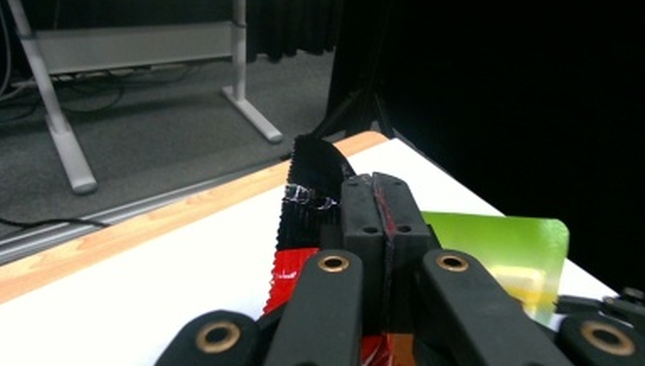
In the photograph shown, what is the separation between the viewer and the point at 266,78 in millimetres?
2091

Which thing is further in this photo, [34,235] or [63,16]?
[63,16]

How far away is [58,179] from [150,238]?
1.162 metres

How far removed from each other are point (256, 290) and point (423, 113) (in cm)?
100.1

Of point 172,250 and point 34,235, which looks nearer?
point 172,250

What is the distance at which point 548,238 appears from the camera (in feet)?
0.700

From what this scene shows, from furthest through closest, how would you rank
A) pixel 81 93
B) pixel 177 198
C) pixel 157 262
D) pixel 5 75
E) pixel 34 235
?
1. pixel 81 93
2. pixel 5 75
3. pixel 177 198
4. pixel 34 235
5. pixel 157 262

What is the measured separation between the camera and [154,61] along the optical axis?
1.537 m

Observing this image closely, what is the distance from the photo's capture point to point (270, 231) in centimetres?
41.9

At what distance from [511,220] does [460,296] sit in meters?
0.183

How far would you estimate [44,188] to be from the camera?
126.1cm

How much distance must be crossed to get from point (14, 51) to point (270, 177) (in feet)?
5.262

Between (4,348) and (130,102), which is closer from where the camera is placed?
(4,348)

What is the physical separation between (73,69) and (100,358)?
1438mm

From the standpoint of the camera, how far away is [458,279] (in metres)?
0.066

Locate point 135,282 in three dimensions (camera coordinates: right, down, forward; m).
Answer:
(-0.175, 0.093, 0.348)

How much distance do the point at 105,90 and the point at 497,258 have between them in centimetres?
195.5

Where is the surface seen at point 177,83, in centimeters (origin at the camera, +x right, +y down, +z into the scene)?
(-74.1, -51.0, 189.8)

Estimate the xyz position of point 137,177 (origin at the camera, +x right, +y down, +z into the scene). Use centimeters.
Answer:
(-67.9, -1.9, 136.3)

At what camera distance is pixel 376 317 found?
0.082 m

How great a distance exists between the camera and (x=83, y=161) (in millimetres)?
1330

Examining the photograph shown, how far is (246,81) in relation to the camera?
2.024m

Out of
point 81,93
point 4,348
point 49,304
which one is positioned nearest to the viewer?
point 4,348
